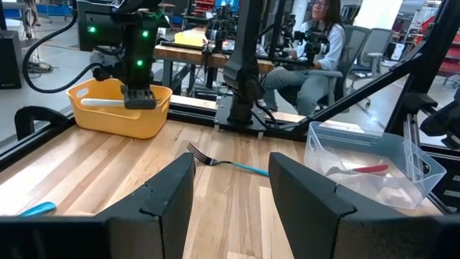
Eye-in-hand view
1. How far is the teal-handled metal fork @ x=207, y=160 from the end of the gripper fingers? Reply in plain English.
About 38.6 centimetres from the teal-handled metal fork @ x=207, y=160.
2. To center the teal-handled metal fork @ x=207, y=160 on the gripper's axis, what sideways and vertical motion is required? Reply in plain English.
Aligning the claw with the teal-handled metal fork @ x=207, y=160 in the gripper frame takes 2.0 centimetres left and 18.5 centimetres down.
